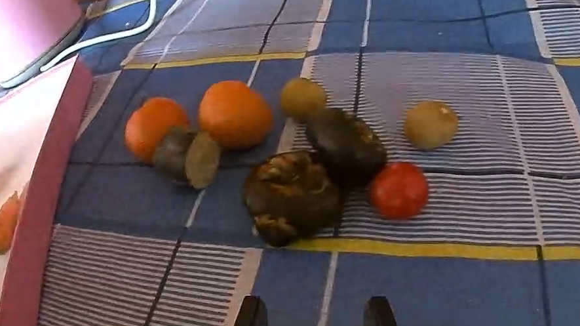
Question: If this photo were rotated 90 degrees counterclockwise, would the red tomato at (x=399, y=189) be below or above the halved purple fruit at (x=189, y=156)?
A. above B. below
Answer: A

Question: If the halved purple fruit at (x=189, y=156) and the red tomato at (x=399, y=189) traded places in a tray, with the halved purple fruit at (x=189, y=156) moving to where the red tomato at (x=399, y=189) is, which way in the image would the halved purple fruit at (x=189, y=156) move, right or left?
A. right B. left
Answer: A

